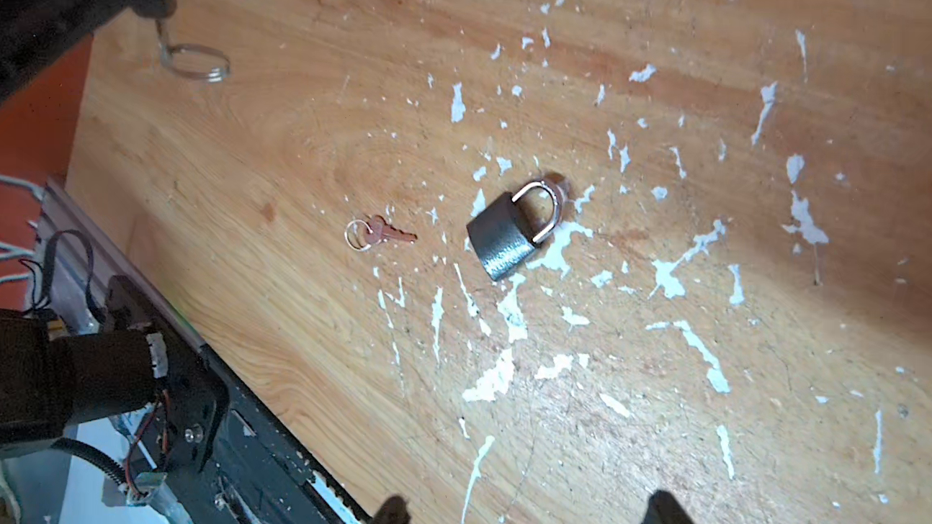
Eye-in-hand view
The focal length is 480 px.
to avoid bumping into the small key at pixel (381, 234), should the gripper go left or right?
right
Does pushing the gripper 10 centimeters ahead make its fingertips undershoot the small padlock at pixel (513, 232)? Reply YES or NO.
YES
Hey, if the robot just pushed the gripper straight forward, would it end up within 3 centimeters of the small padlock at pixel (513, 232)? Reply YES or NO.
YES
